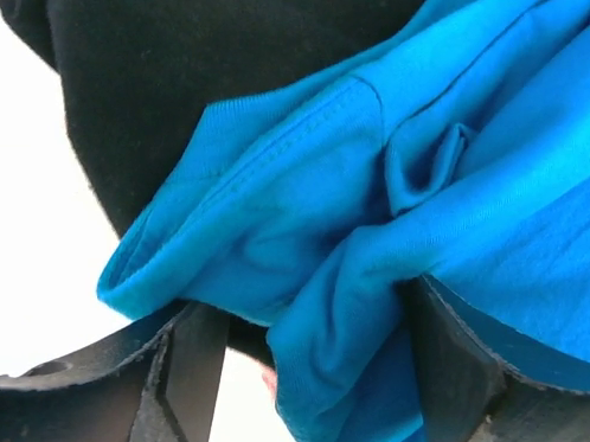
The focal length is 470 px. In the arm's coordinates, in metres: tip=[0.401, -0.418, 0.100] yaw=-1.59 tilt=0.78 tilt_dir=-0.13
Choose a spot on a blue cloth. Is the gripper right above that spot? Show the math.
Blue cloth: pixel (500, 152)
Where the gripper would land: (316, 280)
Offset right in the picture ≈ 0.045 m
Offset up in the picture ≈ 0.040 m
Picture right, in the arm's axes = (cos(yaw), sin(yaw)) = (cos(-1.59), sin(-1.59)) = (-0.019, -1.000)
Picture up, in the arm's axes = (-sin(yaw), cos(yaw)) = (1.000, -0.019)
Move = offset right × picture right + offset up × picture up = 0.045 × (-0.019, -1.000) + 0.040 × (1.000, -0.019) = (0.039, -0.046) m
Goal = tip + move = (0.401, -0.418) + (0.039, -0.046) = (0.440, -0.464) m
Distance to move = √(0.039² + (-0.046)²) = 0.060 m
Lined up (within 0.02 m)? 0.060 ≥ 0.02, so no
